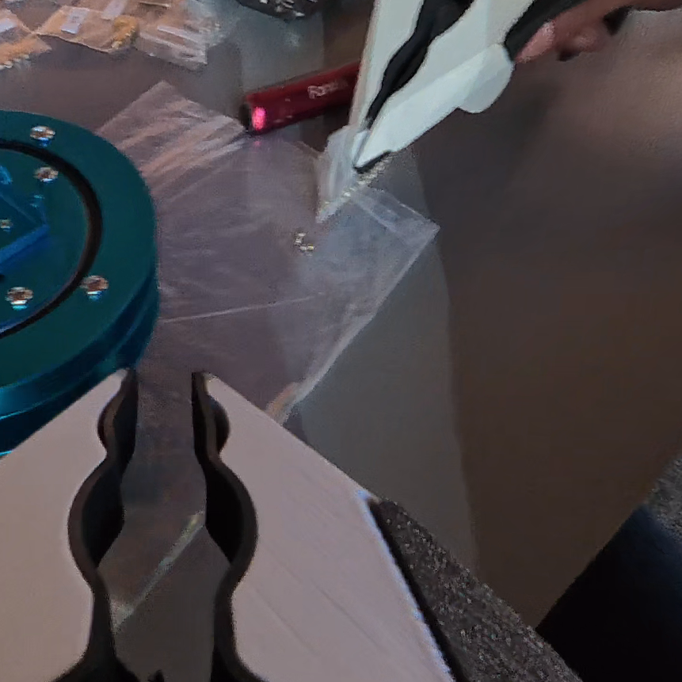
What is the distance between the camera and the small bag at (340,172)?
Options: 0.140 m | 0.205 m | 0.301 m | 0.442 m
0.301 m
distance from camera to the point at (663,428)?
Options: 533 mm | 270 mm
270 mm
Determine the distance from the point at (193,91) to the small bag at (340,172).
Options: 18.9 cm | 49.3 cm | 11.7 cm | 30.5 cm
11.7 cm
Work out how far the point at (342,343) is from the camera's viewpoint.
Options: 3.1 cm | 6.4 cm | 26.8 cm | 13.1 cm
26.8 cm
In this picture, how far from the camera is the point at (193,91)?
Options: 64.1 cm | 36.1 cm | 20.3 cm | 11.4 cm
36.1 cm
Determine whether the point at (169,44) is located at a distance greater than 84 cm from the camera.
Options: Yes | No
No
